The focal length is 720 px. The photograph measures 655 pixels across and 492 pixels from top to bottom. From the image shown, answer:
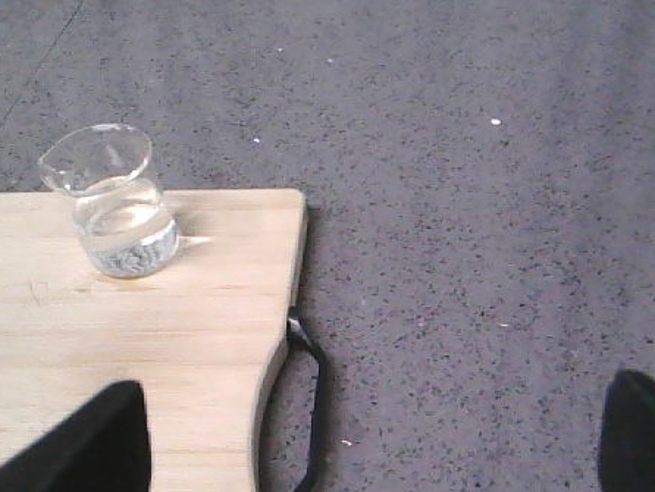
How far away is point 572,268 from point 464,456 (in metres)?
0.12

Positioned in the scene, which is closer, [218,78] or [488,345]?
[488,345]

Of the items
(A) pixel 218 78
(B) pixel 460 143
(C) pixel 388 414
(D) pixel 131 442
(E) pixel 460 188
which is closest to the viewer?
(D) pixel 131 442

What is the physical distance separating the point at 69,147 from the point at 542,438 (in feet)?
0.81

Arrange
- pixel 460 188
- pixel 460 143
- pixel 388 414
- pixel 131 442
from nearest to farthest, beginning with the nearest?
1. pixel 131 442
2. pixel 388 414
3. pixel 460 188
4. pixel 460 143

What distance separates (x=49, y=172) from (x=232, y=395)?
0.13 metres

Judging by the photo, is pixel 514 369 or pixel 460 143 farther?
pixel 460 143

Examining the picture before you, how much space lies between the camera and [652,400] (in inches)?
3.90

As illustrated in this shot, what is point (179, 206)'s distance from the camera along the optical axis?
39.6 centimetres

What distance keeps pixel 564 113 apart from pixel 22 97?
37.1cm

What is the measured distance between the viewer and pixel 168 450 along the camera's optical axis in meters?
0.29

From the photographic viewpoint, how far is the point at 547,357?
1.061ft

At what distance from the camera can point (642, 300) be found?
1.115 feet

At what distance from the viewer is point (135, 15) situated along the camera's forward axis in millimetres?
594

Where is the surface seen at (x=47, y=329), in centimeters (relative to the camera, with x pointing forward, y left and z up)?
(34.5, 12.8, -3.8)

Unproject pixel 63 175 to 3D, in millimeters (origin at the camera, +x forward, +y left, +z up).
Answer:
(332, 117, 32)

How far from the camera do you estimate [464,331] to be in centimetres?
33.9

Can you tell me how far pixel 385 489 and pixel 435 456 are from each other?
25 mm

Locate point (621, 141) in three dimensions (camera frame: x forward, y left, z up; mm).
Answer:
(424, -178, 63)

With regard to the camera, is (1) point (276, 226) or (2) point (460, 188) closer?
(1) point (276, 226)

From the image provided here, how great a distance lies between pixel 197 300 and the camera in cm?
34.7

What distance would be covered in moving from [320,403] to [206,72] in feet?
0.98

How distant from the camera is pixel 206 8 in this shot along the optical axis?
0.59 metres
